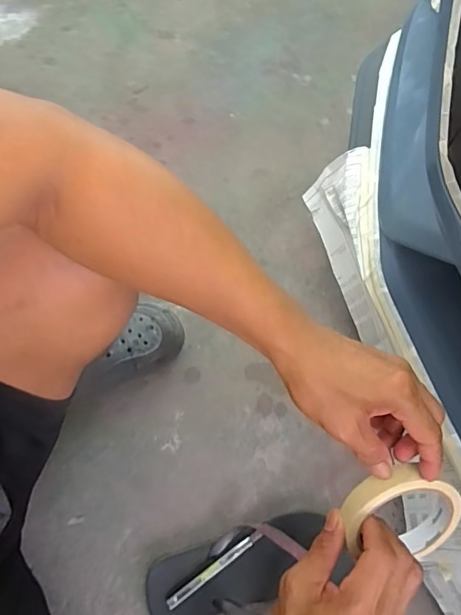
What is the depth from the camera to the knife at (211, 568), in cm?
58.6
